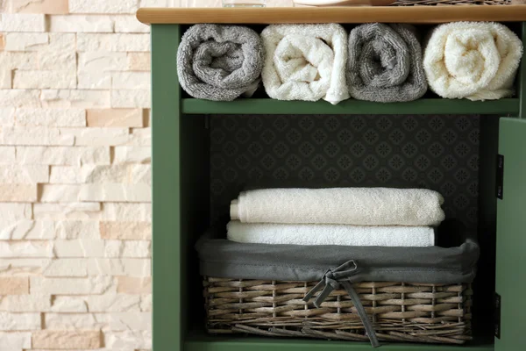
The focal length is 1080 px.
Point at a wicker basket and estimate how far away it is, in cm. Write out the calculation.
Pixel: (340, 311)
Edge pixels: (206, 306), (469, 314)
Span in the image = sqrt((469 - 206)**2 + (314 - 306)**2) = 263 px
Real span ~ 36.5 cm
Depth = focal length * real span / span in the image = 1080 * 36.5 / 263 = 149.9 cm
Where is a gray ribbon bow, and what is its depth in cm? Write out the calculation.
Pixel: (338, 282)
Edge pixels: (326, 271), (379, 345)
Span in the image = sqrt((379 - 326)**2 + (345 - 271)**2) = 91 px
Real span ~ 12.3 cm
Depth = focal length * real span / span in the image = 1080 * 12.3 / 91 = 146.0 cm
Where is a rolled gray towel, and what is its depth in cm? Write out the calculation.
Pixel: (219, 61)
Edge pixels: (177, 65), (263, 58)
Span in the image = sqrt((263 - 177)**2 + (65 - 58)**2) = 86 px
Real span ~ 11.4 cm
Depth = focal length * real span / span in the image = 1080 * 11.4 / 86 = 143.2 cm
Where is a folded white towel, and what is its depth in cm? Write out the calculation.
Pixel: (341, 207)
Edge pixels: (231, 205), (443, 211)
Span in the image = sqrt((443 - 231)**2 + (211 - 205)**2) = 212 px
Real span ~ 29.6 cm
Depth = focal length * real span / span in the image = 1080 * 29.6 / 212 = 150.8 cm
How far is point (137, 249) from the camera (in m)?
1.761
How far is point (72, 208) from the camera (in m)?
1.755
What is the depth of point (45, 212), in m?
1.759
